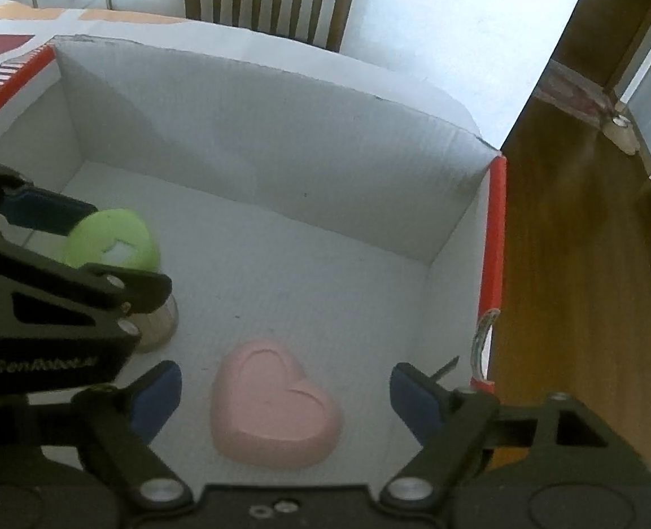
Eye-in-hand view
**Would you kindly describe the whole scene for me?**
Black robot grippers with dark blue fingertips reach over an open cardboard box with a pale interior and red edges. Inside are a pink heart-shaped object and a rounded item with a light green top, partly hidden by the gripper on the left. A brown wooden floor is visible beyond the box on the right.

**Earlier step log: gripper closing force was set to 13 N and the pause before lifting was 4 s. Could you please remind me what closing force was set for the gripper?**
13 N

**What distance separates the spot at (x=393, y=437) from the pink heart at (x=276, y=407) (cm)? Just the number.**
7.0

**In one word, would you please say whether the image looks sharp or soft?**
Soft

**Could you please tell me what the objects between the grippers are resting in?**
An open cardboard box

